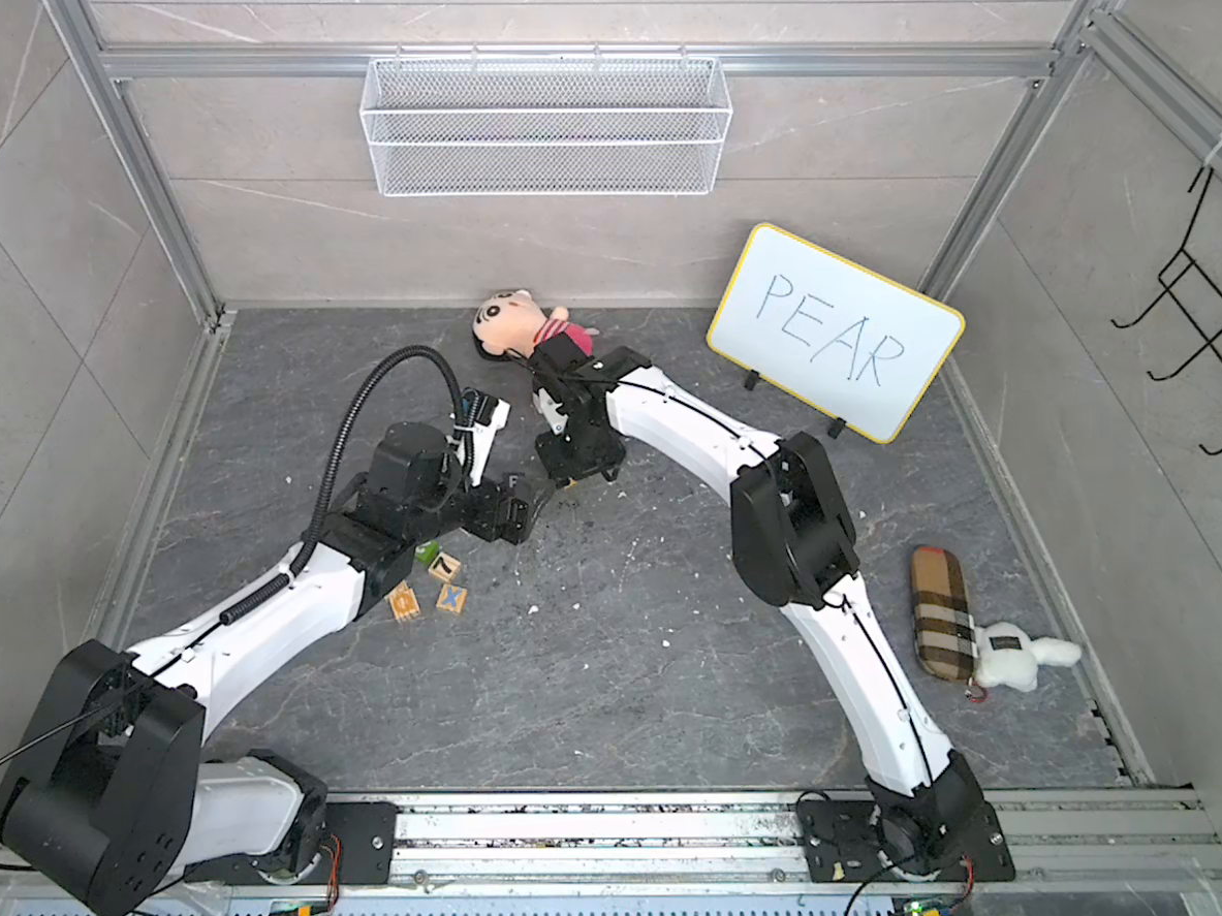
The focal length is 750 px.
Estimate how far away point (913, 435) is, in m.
1.075
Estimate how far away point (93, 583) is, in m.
0.976
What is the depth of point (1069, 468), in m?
0.977
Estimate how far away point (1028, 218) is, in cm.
104.5
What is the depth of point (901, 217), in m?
1.142
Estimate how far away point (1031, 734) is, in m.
0.823
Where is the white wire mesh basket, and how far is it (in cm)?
(660, 141), 89.7 cm
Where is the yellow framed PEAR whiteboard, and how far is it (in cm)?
(870, 352), 101.9 cm
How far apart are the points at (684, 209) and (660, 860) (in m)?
0.826
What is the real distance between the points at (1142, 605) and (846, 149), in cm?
67.0
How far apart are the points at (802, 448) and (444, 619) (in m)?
0.482
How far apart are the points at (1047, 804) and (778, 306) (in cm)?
64.3
